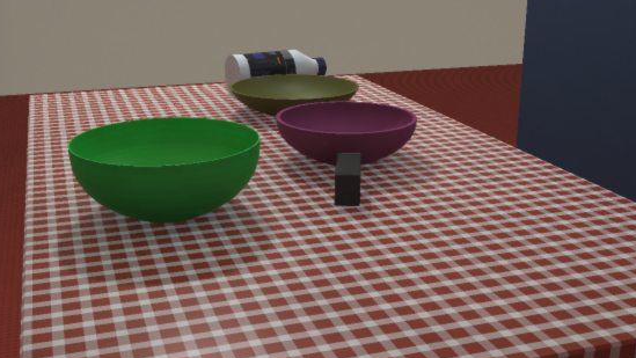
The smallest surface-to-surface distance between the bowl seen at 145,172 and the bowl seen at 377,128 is 3 inches.
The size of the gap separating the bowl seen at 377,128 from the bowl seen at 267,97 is 3 inches.
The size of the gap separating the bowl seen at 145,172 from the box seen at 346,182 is 3 inches.
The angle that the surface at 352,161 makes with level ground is 0 degrees.
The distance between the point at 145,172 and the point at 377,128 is 14 inches.
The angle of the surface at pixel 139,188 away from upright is 12 degrees.
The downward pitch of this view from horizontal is 18 degrees.
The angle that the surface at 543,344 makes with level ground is 0 degrees.
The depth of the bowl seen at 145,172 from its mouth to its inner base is 2 inches.
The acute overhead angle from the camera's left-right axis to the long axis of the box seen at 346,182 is 87 degrees.
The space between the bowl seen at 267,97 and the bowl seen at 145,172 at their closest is 9 inches.
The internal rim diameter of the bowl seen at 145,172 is 6 inches.
